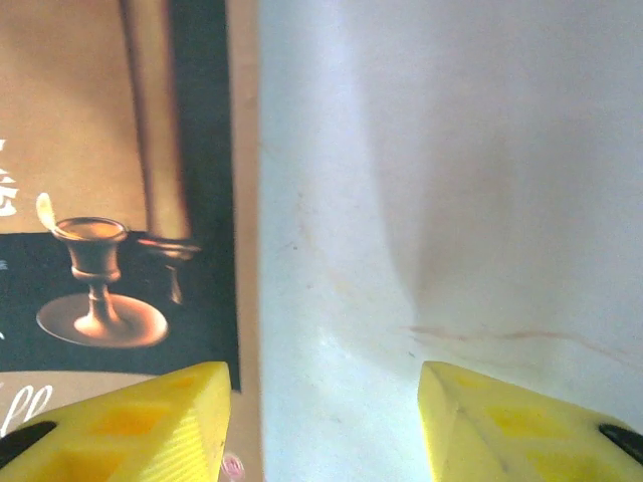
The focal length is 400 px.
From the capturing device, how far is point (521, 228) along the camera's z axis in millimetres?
84

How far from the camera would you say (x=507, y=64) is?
80 millimetres

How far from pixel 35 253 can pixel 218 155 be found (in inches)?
3.09

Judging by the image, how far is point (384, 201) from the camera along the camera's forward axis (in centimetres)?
9.7

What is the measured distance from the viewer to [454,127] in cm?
8.7

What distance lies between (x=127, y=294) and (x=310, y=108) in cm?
8.7

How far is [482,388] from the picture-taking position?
7.6cm

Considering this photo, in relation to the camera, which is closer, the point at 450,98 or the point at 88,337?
the point at 450,98

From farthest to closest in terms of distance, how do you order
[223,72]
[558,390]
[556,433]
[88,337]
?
[88,337], [223,72], [558,390], [556,433]

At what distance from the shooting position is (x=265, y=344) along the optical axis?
0.12 m

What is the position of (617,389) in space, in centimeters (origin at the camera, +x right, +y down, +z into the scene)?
(6.1, 3.0, 8.0)

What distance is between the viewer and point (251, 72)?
10.7 cm

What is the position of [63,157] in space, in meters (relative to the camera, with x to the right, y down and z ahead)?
(-0.083, -0.027, 0.126)

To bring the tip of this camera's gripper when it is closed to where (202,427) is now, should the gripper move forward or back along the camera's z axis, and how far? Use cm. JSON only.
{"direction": "back", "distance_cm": 1.9}

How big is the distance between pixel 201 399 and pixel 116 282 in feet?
0.25

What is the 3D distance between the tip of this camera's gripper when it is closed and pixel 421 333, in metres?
0.03

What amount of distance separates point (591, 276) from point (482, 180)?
0.03m

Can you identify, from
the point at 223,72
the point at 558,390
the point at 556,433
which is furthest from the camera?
the point at 223,72

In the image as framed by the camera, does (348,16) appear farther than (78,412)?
Yes

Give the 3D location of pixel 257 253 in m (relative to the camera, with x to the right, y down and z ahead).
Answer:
(-0.018, 0.004, 0.116)

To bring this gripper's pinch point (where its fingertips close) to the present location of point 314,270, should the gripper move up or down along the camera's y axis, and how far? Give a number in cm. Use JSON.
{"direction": "up", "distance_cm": 2.6}

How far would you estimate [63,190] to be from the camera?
0.423ft

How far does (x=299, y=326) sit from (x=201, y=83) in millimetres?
75

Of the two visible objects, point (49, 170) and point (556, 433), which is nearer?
point (556, 433)

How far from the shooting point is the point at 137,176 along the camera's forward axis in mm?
122

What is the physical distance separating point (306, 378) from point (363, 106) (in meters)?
0.08

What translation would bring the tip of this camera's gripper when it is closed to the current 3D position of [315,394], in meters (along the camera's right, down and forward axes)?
(-0.002, 0.011, 0.021)
